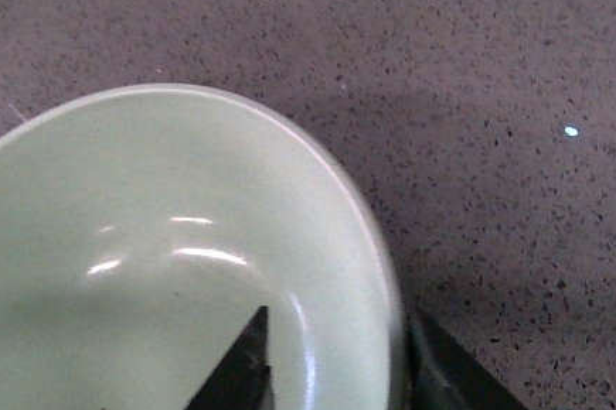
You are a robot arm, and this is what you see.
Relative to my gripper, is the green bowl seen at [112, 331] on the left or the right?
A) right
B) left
B
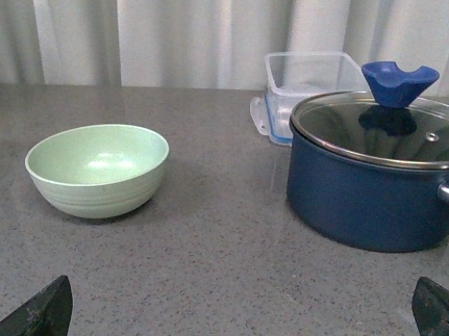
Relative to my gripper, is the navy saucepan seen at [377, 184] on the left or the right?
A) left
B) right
B
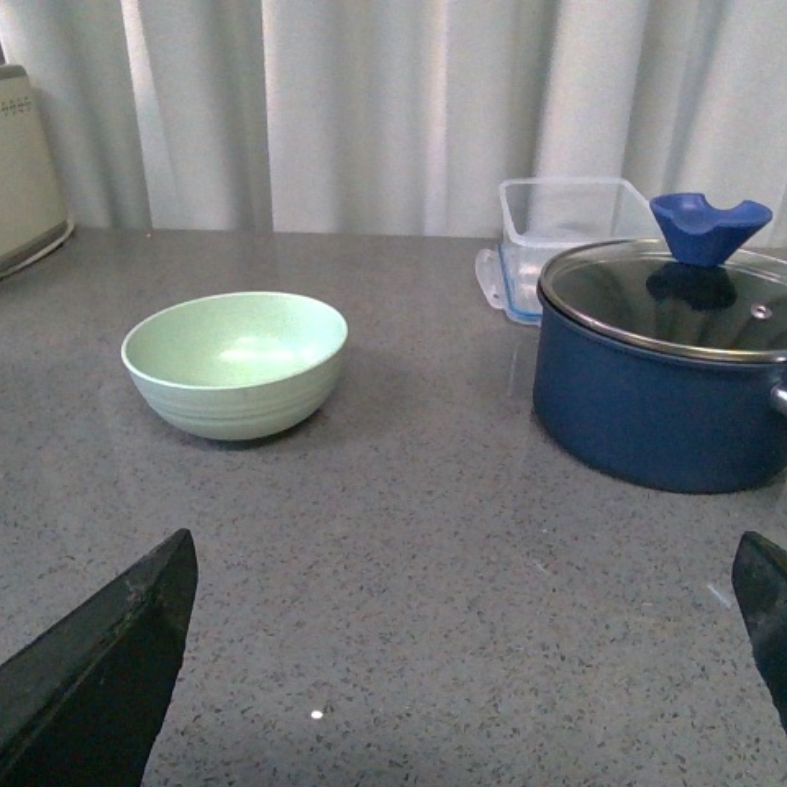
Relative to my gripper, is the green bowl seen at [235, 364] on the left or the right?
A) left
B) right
A
